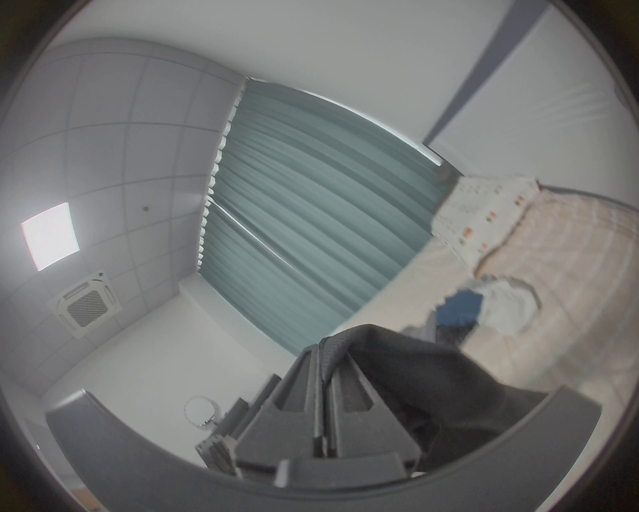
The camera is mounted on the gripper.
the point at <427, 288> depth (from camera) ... 0.78 metres.
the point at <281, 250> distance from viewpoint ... 2.06 metres.
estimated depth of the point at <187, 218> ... 2.13 metres.
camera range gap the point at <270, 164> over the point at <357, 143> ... 0.35 metres.
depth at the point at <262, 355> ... 2.61 metres.
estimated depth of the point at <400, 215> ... 1.43 metres.
